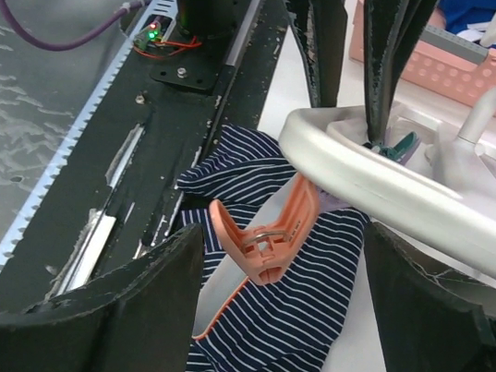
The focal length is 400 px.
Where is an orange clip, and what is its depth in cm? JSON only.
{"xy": [263, 247], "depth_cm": 14.1}
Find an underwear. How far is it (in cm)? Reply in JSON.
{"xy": [255, 363], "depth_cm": 27.6}
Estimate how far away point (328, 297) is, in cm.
30.6
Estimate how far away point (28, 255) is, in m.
0.316
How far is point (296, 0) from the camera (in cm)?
14.6
